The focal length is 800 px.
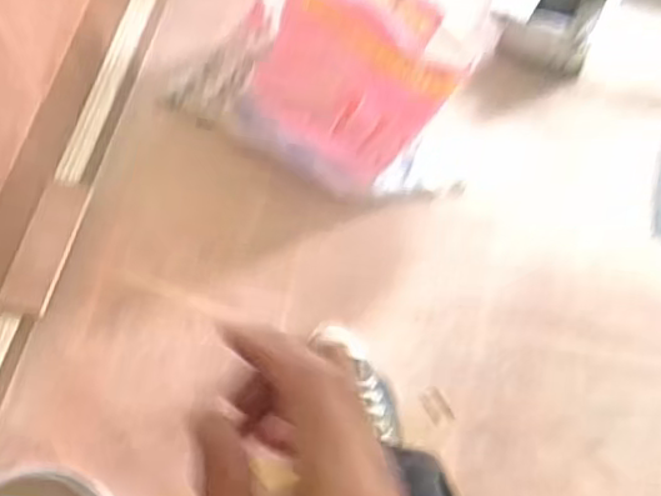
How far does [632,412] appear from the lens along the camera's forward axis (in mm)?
995

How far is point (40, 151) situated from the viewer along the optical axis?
101.2 centimetres

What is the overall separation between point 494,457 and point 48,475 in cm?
52.8

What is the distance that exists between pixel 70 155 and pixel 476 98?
59.0 centimetres

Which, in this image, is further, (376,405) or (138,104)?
(138,104)

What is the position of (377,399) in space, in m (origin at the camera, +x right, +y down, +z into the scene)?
(0.055, 0.178, 0.948)

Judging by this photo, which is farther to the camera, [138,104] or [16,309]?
[138,104]

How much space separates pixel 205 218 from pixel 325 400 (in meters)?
0.798

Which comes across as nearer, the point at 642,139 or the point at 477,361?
the point at 477,361

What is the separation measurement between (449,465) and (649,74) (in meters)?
0.678

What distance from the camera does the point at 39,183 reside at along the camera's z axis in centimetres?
102.4

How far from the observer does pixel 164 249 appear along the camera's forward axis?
1.067 meters

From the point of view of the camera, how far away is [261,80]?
1.043m

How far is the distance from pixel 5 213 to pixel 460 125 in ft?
2.001

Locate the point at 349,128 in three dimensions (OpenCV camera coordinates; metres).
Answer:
(0.023, -0.151, 1.012)

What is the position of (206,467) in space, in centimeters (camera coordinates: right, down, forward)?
(-5.1, 9.1, 33.2)

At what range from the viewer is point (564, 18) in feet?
3.814

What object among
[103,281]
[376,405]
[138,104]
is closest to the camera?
[376,405]

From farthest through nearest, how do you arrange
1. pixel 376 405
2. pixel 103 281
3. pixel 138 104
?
pixel 138 104 > pixel 103 281 > pixel 376 405

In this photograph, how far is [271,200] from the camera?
1095 mm

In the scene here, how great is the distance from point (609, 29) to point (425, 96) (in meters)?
0.396

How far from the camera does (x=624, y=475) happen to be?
96.3 cm

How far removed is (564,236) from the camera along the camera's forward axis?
1083mm
